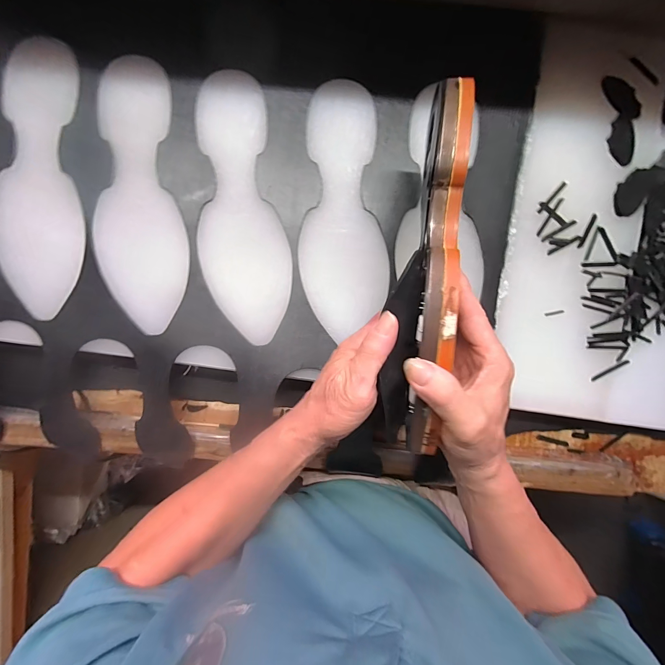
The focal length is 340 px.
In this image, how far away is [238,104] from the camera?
360 mm

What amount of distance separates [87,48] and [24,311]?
11.15 inches

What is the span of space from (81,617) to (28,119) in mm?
462

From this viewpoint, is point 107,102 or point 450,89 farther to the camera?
point 107,102

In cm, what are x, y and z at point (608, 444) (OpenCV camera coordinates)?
(35.4, 14.4, 43.1)

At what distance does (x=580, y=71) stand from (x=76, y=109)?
0.546m

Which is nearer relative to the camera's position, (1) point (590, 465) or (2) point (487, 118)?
(2) point (487, 118)

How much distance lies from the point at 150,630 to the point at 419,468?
34.3cm

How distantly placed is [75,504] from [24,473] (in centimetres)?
51.5

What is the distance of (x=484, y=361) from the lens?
0.255 metres

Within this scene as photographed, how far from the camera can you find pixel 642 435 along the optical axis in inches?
17.05

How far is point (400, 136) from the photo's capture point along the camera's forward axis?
365mm

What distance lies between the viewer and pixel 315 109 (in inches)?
14.38

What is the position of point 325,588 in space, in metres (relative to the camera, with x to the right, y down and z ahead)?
(-0.005, 0.170, 0.224)

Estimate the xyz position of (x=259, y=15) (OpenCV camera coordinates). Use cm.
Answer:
(-7.3, -31.4, 33.3)

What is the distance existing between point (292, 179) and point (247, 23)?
0.153 metres

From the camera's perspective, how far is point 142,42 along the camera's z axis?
34.9 cm

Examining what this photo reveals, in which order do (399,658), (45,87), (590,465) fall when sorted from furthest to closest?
(590,465)
(45,87)
(399,658)

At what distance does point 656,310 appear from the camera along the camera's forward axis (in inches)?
15.53

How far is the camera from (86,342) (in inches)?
14.27

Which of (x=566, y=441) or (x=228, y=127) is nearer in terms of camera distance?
(x=228, y=127)

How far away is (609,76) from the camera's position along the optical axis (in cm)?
37.5

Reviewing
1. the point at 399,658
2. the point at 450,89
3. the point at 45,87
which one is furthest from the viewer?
the point at 45,87
